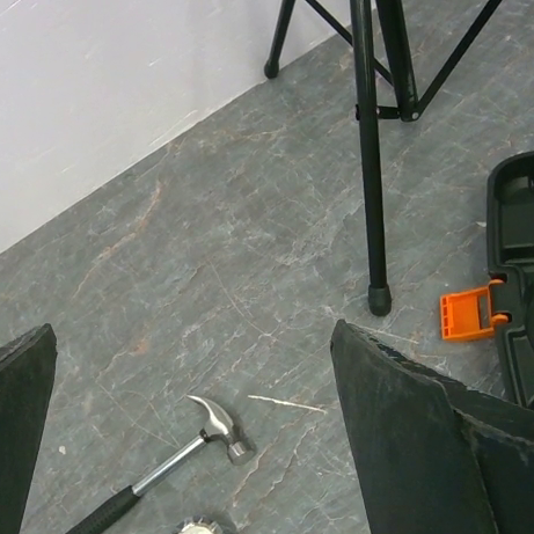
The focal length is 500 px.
1. From the camera's viewpoint, should the hammer at x=222, y=430 be moved left or right to close the sideways gap to the thin dark metal rod at x=458, y=53?
right
2. Would a right-to-left scan of this photo reach the thin dark metal rod at x=458, y=53 before the hammer at x=222, y=430?
yes
